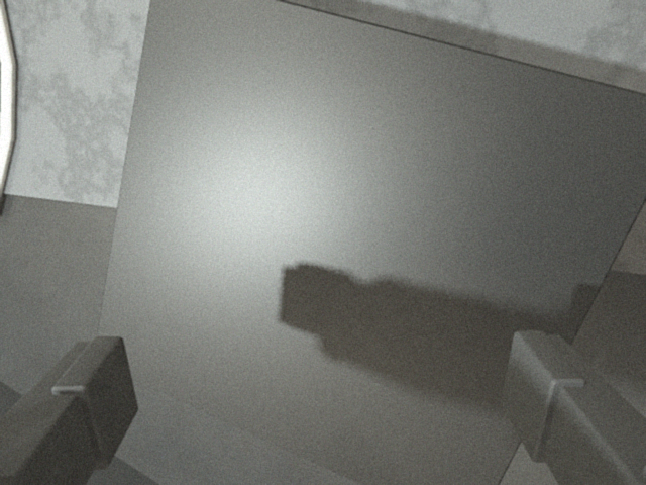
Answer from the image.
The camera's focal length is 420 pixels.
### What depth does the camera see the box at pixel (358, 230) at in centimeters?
13.8 cm

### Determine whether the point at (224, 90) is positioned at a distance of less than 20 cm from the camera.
yes

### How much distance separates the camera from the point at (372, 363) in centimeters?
14.7 cm

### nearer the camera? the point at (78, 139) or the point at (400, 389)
the point at (400, 389)

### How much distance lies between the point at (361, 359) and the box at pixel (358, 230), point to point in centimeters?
4.5 cm

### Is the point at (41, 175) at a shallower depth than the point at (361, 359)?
no

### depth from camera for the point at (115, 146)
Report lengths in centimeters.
23.3 cm

